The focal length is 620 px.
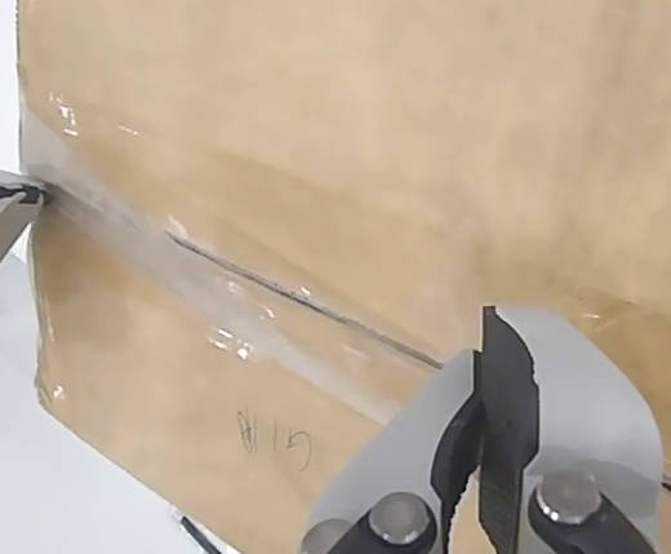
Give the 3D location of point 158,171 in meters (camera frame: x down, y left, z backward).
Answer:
(-0.034, 0.058, -0.230)

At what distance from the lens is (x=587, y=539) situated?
7.0 centimetres

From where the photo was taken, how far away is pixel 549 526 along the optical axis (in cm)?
7.3

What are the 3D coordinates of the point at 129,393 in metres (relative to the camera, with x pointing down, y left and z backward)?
(0.048, 0.083, -0.273)

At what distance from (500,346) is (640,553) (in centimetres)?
4.4

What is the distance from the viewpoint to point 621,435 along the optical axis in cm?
8.4

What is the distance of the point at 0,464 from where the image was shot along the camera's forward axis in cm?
226.7

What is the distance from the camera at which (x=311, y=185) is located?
189mm

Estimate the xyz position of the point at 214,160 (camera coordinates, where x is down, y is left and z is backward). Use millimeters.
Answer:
(-35, 37, -212)

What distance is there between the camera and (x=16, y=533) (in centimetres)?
229.8

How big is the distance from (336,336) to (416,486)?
0.10m

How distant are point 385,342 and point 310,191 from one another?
4.8cm

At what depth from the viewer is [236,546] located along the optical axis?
0.831ft

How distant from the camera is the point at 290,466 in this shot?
0.22 m

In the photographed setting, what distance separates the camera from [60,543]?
83.40 inches
